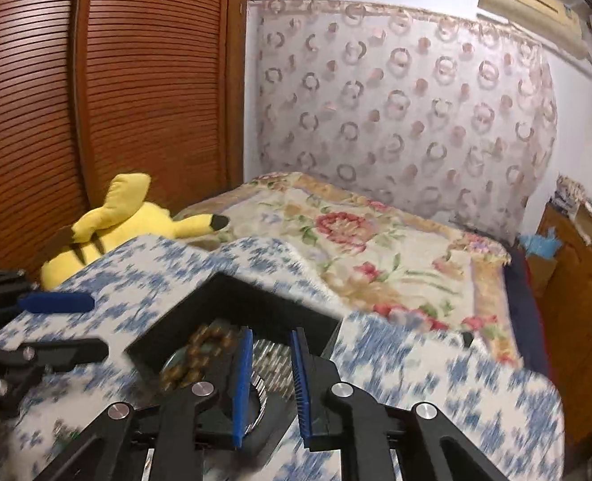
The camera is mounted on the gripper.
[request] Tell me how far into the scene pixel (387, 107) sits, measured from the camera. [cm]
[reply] Roughly 172.3 cm.
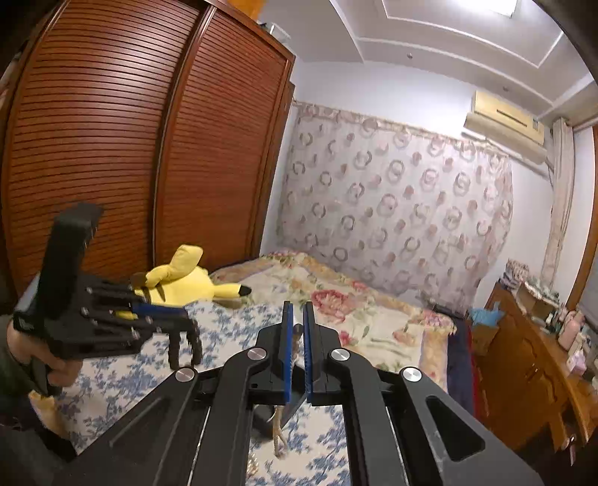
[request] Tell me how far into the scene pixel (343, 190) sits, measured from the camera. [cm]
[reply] Roughly 213.6 cm.
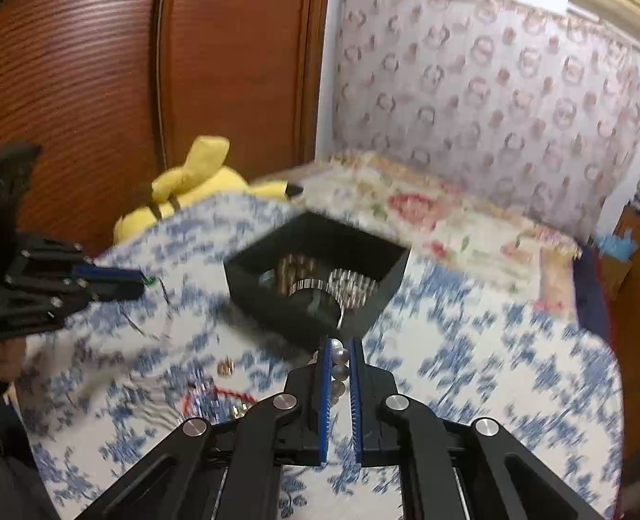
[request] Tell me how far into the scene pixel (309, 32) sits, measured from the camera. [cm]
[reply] Roughly 105.3 cm.
